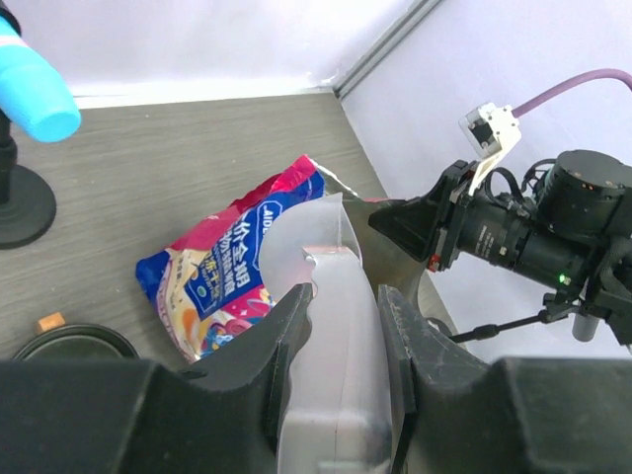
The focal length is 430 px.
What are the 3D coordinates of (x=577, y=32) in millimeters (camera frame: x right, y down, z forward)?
(420, -330, 650)

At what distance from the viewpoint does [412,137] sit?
0.919m

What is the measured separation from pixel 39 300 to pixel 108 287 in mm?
73

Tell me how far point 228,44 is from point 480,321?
28.50 inches

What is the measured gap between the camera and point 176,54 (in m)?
0.660

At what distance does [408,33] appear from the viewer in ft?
2.815

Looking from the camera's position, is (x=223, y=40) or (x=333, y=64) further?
(x=333, y=64)

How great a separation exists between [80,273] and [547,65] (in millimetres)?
778

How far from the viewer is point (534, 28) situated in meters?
0.693

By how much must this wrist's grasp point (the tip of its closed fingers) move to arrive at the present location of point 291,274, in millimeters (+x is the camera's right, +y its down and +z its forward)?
(-19, -3, 33)

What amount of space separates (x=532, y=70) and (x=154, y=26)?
1.989ft

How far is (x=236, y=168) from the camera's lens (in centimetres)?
74.7

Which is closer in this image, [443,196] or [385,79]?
[443,196]

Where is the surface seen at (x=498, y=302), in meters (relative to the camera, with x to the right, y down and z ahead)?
(0.380, 0.137, 0.860)

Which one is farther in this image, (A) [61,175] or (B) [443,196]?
(A) [61,175]

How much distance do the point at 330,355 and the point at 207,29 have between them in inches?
25.57

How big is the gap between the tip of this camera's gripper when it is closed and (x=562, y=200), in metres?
0.256

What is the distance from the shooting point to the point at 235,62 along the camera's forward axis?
0.748 meters

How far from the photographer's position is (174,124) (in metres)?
0.713

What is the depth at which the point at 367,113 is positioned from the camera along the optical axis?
98.5cm

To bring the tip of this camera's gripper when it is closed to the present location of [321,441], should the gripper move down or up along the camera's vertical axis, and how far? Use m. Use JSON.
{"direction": "down", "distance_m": 0.022}

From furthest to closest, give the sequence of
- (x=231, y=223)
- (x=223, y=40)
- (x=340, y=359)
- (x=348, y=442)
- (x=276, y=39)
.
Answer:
(x=276, y=39)
(x=223, y=40)
(x=231, y=223)
(x=340, y=359)
(x=348, y=442)

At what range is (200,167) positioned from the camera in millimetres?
709

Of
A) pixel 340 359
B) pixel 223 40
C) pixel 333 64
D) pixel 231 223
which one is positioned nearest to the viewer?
pixel 340 359

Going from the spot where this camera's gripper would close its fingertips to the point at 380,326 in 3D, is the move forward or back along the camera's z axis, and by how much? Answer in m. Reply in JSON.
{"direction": "back", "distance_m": 0.028}

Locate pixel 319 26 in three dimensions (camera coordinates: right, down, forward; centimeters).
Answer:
(0.7, -37.4, 75.6)

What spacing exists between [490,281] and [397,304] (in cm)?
82.5
